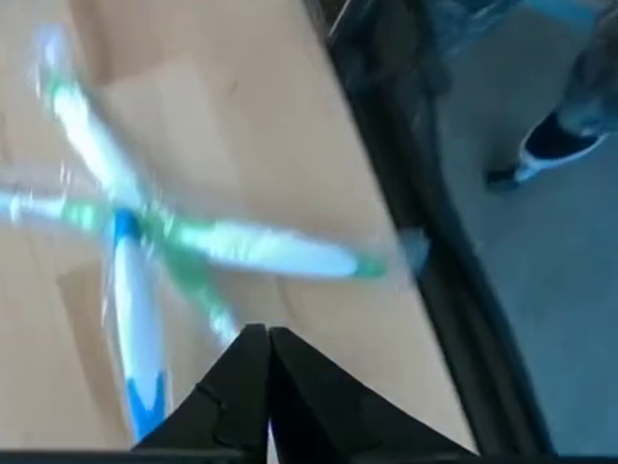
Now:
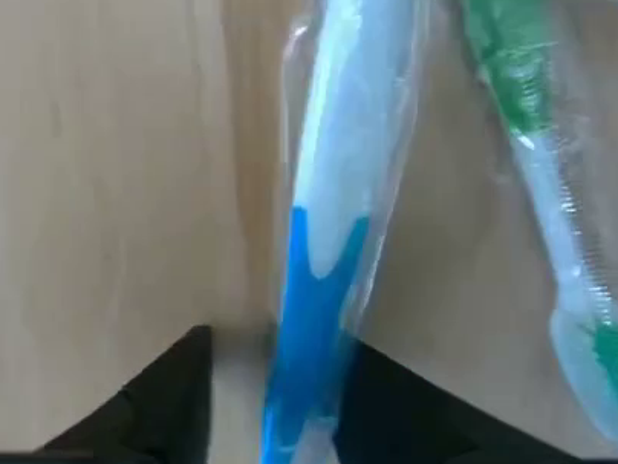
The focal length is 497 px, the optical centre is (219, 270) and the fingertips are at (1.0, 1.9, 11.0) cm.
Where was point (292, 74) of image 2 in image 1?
[106, 319]
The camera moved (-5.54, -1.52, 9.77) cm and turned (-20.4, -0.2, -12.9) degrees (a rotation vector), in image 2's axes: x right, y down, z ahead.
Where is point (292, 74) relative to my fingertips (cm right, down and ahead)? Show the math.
Match in image 1: (106, 319)
Lens distortion: small
Without the rotation = (106, 319) rotated by (20.4, 0.2, 12.9) degrees = (116, 113)
Shift in x = 116 − 292 = -176 px
Pixels from centre = 116 − 219 = -103 px
Depth = (focal length × move right − pixels from centre × move ahead) ÷ shift = (497 × (-5.54) − (-103) × 9.77) ÷ (-176) = (-2753.38 − (-1006.31)) ÷ (-176) = -1747.07 ÷ (-176) = 9.9 cm
Right of the camera = (x − centre x) × depth ÷ focal length = (292 − 219) × 9.9 ÷ 497 = 1.5 cm
Down from the camera = (y − centre y) × depth ÷ focal length = (74 − 270) × 9.9 ÷ 497 = -3.9 cm
From the fingertips = (right, down, depth) − fingertips = (1.5, -3.9, 9.9) − (1.0, 1.9, 11.0) = (0.5, -5.8, -1.1) cm
Between the fingers? no
